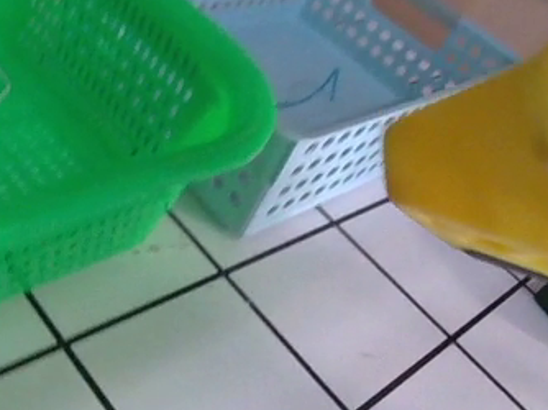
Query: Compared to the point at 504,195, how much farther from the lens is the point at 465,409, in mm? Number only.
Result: 226
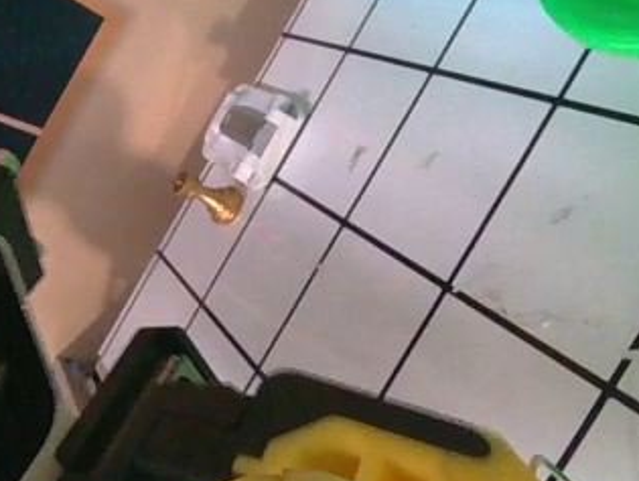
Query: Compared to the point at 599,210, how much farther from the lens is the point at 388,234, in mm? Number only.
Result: 96
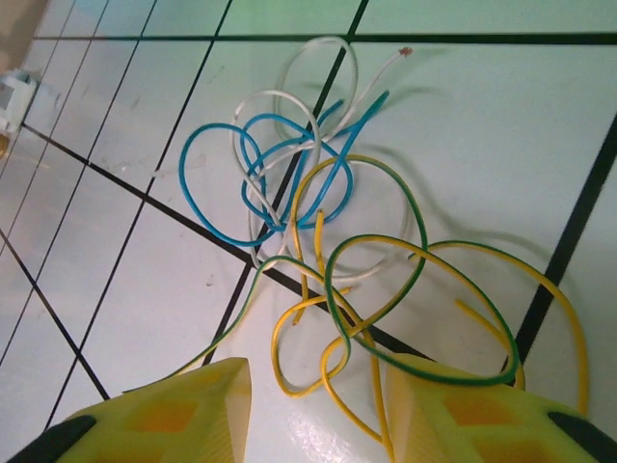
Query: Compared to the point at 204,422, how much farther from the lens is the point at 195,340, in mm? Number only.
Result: 103
